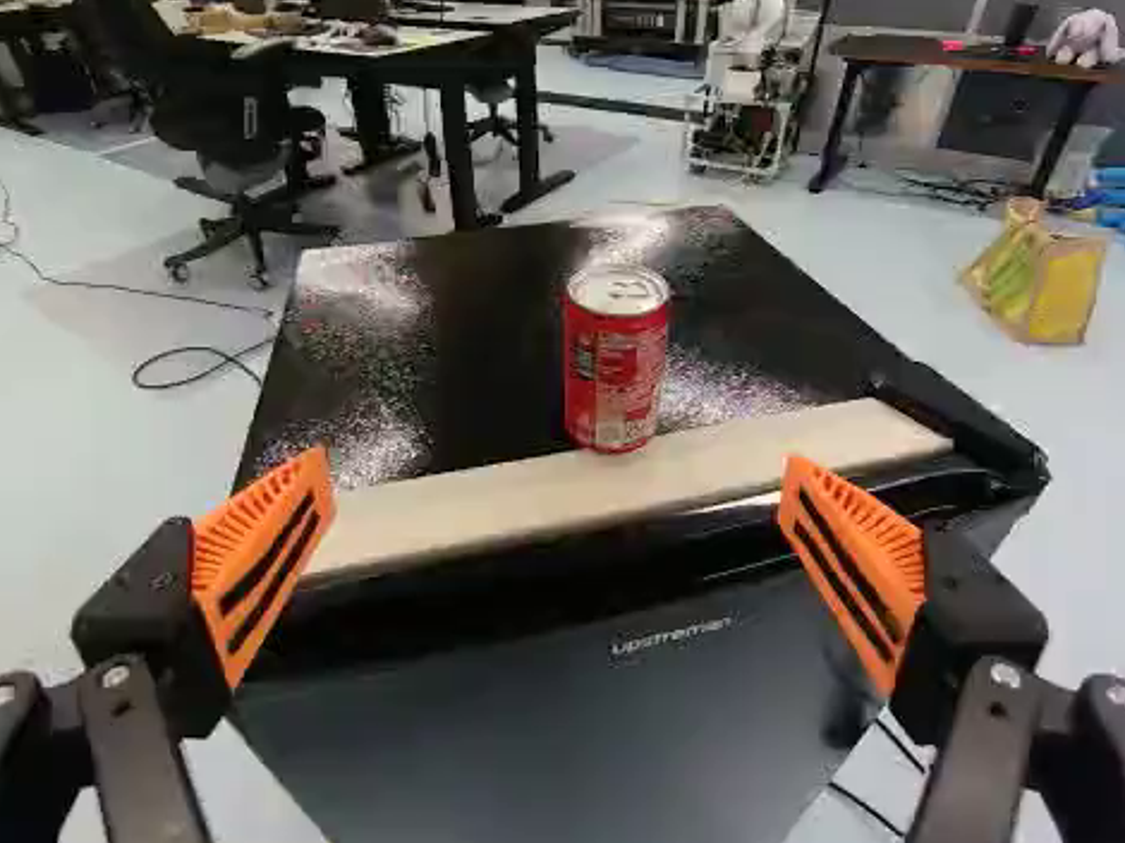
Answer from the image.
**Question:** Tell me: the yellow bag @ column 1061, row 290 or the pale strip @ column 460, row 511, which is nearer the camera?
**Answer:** The closer one is the pale strip.

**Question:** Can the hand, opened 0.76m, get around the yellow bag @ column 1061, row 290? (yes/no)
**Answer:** yes

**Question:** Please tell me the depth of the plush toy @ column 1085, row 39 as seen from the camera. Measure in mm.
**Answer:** Maybe 2211mm.

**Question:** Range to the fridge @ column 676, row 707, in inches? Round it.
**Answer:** Its depth is about 15in.

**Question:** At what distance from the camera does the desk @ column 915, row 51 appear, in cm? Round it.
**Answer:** Roughly 254cm from the viewpoint.

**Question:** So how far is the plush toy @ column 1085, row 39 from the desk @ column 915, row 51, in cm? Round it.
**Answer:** It's about 60cm.

